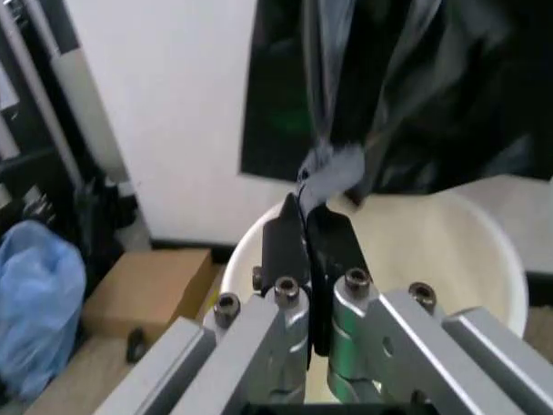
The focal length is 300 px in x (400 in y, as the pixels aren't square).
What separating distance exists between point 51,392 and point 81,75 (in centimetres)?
78.1

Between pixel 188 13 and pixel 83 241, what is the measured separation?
0.621 meters

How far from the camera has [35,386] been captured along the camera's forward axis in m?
0.634

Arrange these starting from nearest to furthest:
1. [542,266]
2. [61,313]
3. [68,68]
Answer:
[542,266] → [61,313] → [68,68]

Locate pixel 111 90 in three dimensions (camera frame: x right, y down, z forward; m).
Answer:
(-0.419, -0.222, 0.733)

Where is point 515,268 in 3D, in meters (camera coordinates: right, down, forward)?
(0.184, 0.036, 0.231)

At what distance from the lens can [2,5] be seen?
885 mm

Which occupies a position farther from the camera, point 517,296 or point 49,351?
point 49,351

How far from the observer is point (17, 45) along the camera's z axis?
36.52 inches

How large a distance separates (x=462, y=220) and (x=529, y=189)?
0.250 m

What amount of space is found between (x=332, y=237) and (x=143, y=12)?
656 millimetres

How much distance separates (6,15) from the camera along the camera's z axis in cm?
89.6

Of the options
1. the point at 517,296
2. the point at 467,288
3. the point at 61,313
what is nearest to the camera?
the point at 517,296

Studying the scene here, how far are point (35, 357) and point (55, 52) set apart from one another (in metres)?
0.916

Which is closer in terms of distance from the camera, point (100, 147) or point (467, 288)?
point (467, 288)

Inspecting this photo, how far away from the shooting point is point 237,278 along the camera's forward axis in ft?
1.026

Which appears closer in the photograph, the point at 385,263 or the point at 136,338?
the point at 385,263

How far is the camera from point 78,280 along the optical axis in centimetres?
65.3

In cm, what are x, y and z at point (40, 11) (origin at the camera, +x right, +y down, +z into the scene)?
(-91.5, -56.9, 110.7)

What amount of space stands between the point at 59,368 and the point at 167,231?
35.2 cm

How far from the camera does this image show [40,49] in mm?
1079

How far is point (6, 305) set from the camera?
60.3cm

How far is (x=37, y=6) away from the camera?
1102mm
